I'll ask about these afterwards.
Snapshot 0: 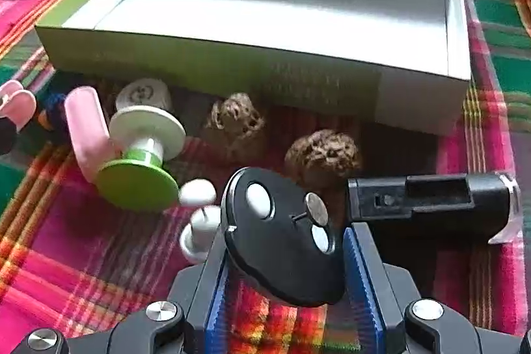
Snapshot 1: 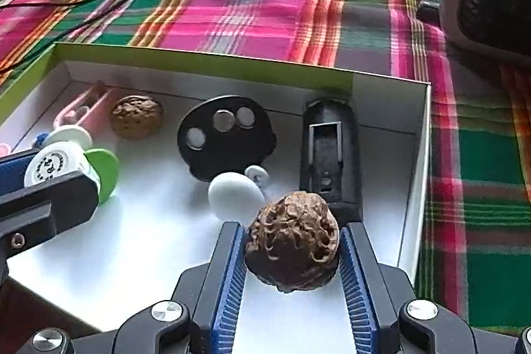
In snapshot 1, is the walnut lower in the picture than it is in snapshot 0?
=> Yes.
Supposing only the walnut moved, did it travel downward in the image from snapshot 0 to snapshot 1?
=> Yes.
